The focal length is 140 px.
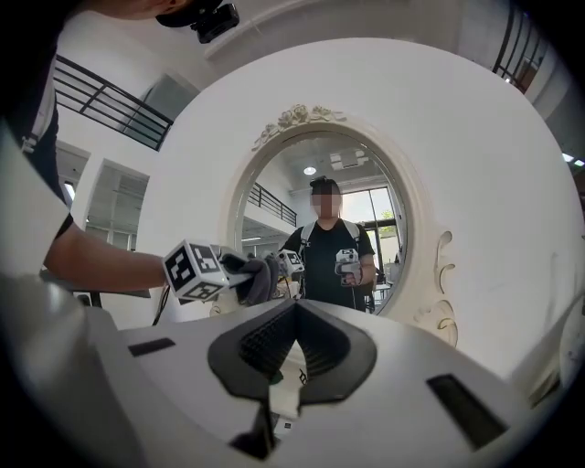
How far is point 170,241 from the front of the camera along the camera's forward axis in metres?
0.512

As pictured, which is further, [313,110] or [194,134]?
[194,134]

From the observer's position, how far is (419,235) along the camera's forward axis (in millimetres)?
199

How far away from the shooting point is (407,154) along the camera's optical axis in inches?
8.78

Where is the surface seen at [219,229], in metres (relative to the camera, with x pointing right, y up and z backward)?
(-0.228, 0.009, -0.388)

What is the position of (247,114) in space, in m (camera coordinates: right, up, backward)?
(-0.199, 0.491, -0.454)

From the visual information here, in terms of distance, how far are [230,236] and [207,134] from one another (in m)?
0.603

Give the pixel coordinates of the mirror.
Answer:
(337, 211)

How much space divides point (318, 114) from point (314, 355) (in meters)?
0.483

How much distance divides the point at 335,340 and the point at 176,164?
40.82 inches

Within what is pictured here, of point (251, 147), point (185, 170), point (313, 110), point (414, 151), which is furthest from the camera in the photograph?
point (185, 170)

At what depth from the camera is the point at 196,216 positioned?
455 millimetres

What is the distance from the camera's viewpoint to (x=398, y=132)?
234 millimetres

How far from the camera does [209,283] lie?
0.578 ft

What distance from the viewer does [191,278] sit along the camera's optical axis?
6.17 inches

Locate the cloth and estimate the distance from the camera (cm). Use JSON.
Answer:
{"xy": [258, 280], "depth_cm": 31.3}

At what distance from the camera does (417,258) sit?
19.5cm

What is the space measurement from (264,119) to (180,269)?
51.7 centimetres

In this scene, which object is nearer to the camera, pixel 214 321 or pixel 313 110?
pixel 214 321
